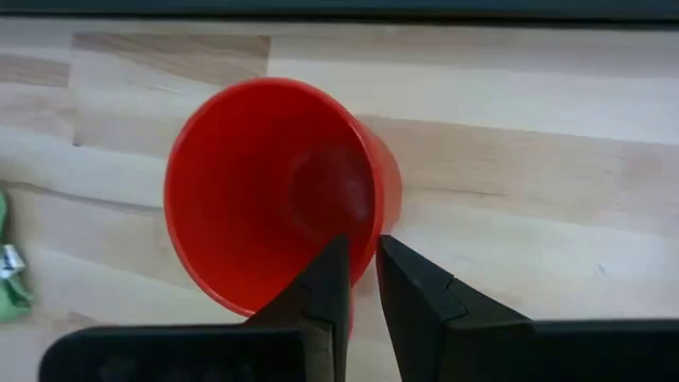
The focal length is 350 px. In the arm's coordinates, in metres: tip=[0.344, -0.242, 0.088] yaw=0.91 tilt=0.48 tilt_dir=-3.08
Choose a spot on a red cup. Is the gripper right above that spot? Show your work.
Red cup: at (283, 178)
Where the gripper would land: (409, 222)
Offset right in the picture: about -0.065 m
Offset up in the picture: about 0.024 m
Picture right, in the arm's axes = (cos(yaw), sin(yaw)) = (cos(0.91), sin(0.91)) = (0.614, 0.790)
Picture up, in the arm's axes = (-sin(yaw), cos(yaw)) = (-0.790, 0.614)
Move = offset right * picture right + offset up * picture up = -0.065 * (0.614, 0.790) + 0.024 * (-0.790, 0.614) = (-0.059, -0.037) m
New position = tip + move = (0.344, -0.242) + (-0.059, -0.037) = (0.285, -0.279) m
Distance to move = sqrt((-0.059)^2 + (-0.037)^2) = 0.070 m
Lined up (within 0.02 m)? 0.070 >= 0.02, so no
